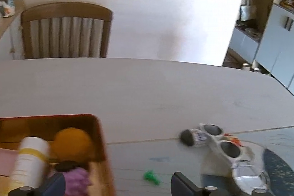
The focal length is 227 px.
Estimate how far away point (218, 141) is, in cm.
36.4
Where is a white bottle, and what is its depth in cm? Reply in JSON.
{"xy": [32, 164], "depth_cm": 26.2}
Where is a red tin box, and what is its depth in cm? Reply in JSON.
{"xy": [112, 193], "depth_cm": 24.1}
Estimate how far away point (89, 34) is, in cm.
108.6
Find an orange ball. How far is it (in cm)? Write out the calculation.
Position in the image: (72, 144)
Edge pixels: (50, 143), (94, 148)
Apparent span = √((94 - 50)² + (148 - 143)²) = 44 px
Real span ≈ 6.0 cm
Distance from the camera = focal length × real span / apparent span = 227 × 6.0 / 44 = 31.0 cm
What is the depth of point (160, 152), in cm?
37.2
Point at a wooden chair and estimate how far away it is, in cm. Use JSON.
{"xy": [66, 31], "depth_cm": 106.7}
